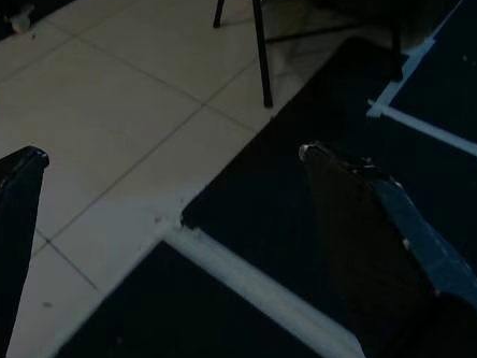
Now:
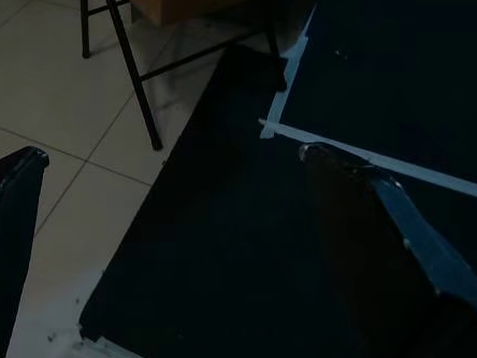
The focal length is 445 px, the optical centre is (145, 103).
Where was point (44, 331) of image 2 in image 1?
[152, 214]
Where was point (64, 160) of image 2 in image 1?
[185, 101]
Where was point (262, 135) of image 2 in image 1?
[368, 114]
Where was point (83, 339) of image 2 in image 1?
[182, 226]
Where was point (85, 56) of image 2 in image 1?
[215, 26]
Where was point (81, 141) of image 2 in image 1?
[202, 90]
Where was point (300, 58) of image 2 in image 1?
[422, 57]
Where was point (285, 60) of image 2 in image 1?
[405, 57]
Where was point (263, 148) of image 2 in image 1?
[368, 124]
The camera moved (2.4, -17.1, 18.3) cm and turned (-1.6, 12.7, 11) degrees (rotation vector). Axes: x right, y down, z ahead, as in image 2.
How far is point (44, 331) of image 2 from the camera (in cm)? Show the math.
Same point in image 1: (152, 214)
Lens distortion: small
Without the rotation = (152, 214) rotated by (1.6, -12.7, -11) degrees = (73, 209)
Disparity in y = 209 - 331 = -122 px
Pixels from centre = 209 - 103 = 106 px
Depth = (focal length · move down - pixels from centre · move ahead) / disparity = (445 · (-17.1) - 106 · 18.3) / (-122) = (-7609.5 - 1939.8) / (-122) = -9549.3 / (-122) = 78.3 cm
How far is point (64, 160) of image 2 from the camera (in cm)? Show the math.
Same point in image 1: (185, 101)
Lens distortion: small
Without the rotation = (185, 101) rotated by (1.6, -12.7, -11) degrees = (84, 90)
Disparity in y = 90 - 160 = -70 px
Pixels from centre = 90 - 103 = -13 px
Depth = (focal length · move down - pixels from centre · move ahead) / disparity = (445 · (-17.1) - (-13) · 18.3) / (-70) = (-7609.5 - (-237.9)) / (-70) = -7371.6 / (-70) = 105.3 cm
